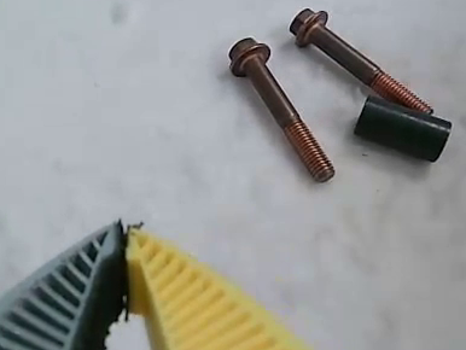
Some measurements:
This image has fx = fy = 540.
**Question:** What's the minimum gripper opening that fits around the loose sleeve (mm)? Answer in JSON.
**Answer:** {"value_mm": 17}

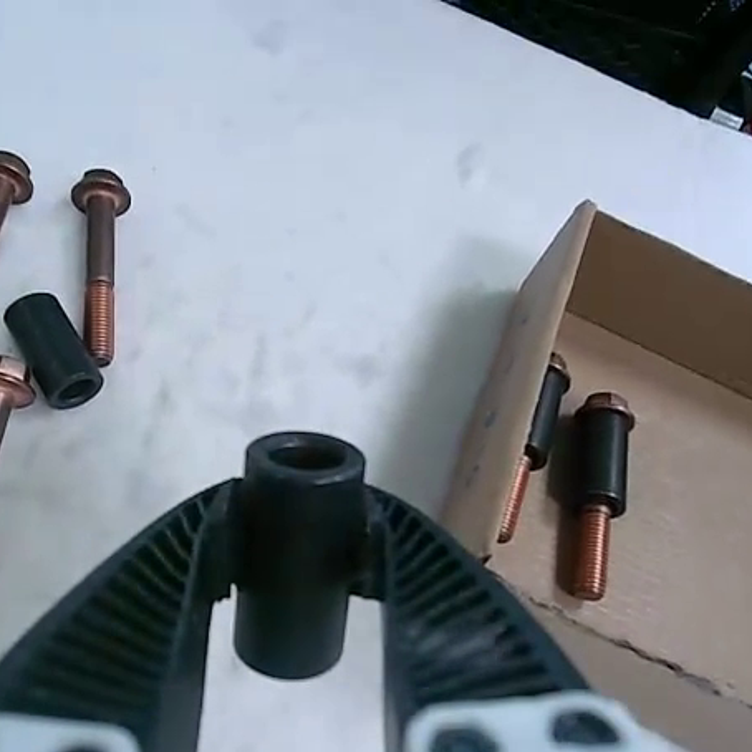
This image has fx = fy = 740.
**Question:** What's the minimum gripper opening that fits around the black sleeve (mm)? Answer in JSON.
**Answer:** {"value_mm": 22}

